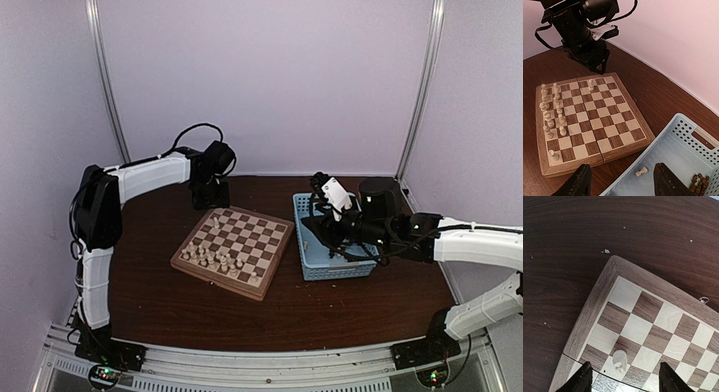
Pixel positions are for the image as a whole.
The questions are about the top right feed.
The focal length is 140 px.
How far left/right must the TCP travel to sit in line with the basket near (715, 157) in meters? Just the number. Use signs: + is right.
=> +0.253
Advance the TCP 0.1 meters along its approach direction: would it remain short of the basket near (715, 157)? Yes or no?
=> Yes
